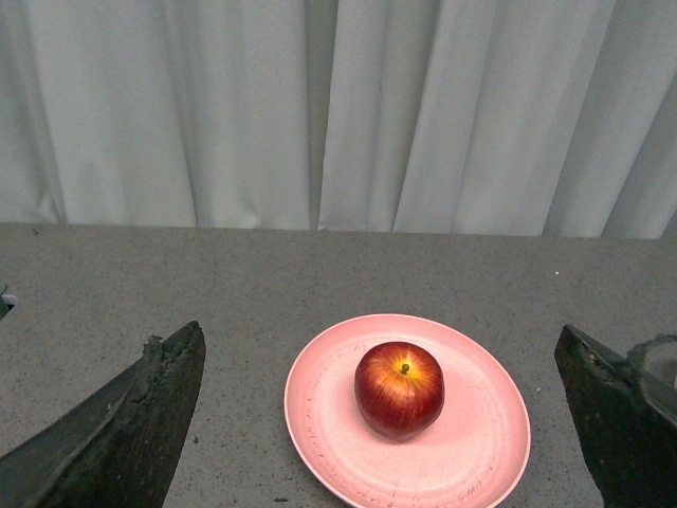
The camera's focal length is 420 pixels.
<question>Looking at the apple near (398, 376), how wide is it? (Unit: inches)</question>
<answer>3.0 in</answer>
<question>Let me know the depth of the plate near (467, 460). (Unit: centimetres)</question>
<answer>36.6 cm</answer>
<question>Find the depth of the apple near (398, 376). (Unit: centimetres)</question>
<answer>35.9 cm</answer>
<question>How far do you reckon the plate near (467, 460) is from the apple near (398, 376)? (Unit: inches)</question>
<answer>3.9 in</answer>
